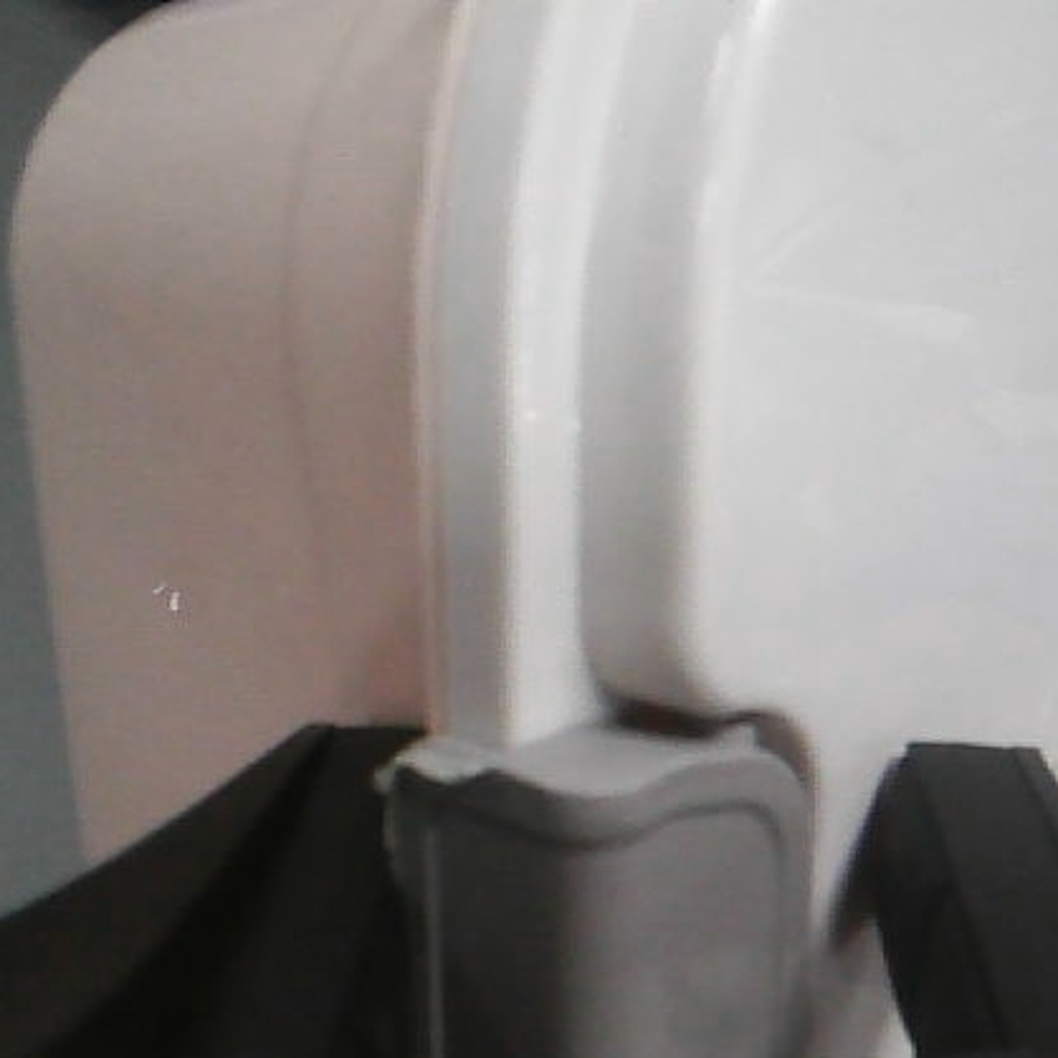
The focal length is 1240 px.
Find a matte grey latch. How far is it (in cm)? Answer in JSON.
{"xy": [591, 912], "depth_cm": 8.5}
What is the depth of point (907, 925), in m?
0.103
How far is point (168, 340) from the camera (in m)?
0.109
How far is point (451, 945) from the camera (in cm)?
8.9
